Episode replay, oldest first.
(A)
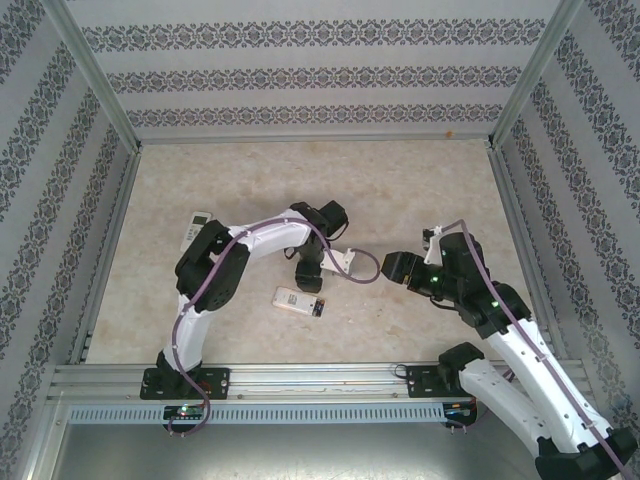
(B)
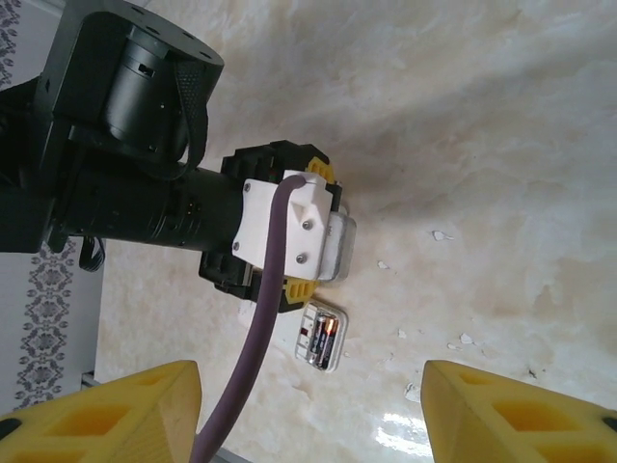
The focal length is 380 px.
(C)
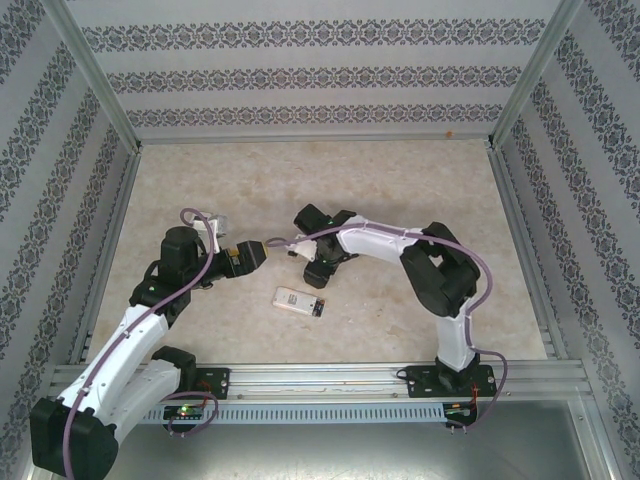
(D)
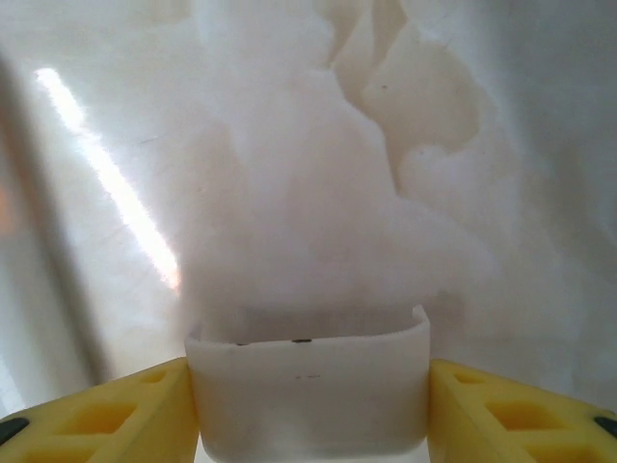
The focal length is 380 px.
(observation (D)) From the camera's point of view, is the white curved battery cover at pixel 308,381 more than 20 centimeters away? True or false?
false
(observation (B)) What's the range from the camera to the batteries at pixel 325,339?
roughly 31.8 centimeters
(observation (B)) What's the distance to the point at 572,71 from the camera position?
roughly 22.5 centimeters
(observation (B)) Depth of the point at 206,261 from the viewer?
roughly 29.1 centimeters
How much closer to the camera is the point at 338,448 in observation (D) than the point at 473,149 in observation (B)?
17.5 centimeters
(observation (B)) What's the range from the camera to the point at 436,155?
roughly 28.0 centimeters
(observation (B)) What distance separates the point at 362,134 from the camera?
roughly 32.9 centimeters
